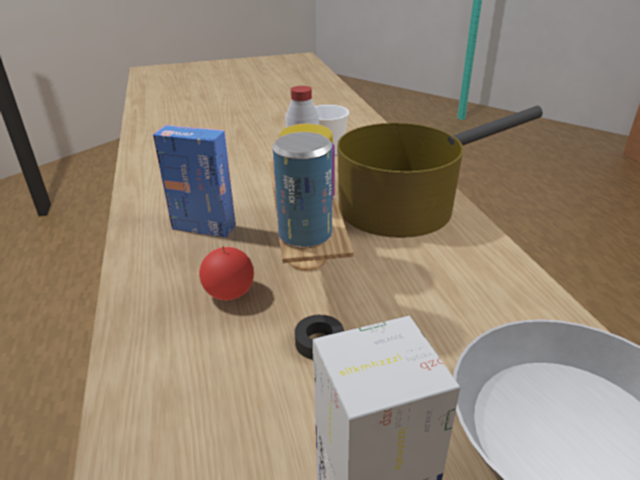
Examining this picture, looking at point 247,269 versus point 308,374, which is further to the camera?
point 247,269

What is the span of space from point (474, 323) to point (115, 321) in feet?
1.49

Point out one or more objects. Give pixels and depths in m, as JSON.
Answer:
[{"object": "can", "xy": [303, 188], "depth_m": 0.566}]

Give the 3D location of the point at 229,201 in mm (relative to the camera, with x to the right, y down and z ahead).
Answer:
(-142, -60, 814)

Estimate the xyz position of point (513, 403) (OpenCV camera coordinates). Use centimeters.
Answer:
(20.2, 17.1, 54.2)

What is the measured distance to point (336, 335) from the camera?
0.36 metres

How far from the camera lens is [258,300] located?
693 mm

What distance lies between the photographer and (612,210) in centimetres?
260.7

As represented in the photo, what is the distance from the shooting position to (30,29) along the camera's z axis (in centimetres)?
286.0

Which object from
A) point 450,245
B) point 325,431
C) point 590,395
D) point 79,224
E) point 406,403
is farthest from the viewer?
point 79,224

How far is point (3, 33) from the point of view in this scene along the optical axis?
2766mm

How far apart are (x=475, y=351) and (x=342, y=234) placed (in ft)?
0.67

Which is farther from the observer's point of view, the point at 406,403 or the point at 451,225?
the point at 451,225

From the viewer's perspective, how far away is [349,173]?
800mm

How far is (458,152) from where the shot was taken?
0.84 m

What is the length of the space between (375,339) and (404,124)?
62.9 centimetres

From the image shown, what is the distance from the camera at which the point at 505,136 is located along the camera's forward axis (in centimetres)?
342.8

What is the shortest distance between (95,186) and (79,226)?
1.424 feet
